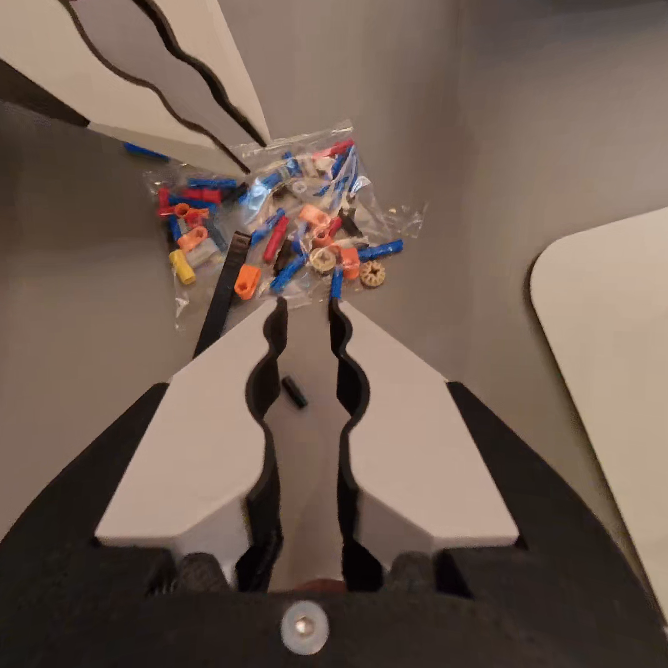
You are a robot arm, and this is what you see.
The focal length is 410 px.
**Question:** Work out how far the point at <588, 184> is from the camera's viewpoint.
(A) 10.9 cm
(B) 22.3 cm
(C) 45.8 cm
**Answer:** (B) 22.3 cm

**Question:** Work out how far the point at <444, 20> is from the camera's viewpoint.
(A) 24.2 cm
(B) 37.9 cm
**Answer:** (A) 24.2 cm

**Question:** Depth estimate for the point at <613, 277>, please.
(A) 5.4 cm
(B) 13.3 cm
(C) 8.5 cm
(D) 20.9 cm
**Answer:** (D) 20.9 cm

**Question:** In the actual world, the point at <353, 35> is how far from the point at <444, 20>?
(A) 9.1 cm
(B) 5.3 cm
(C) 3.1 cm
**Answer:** (B) 5.3 cm

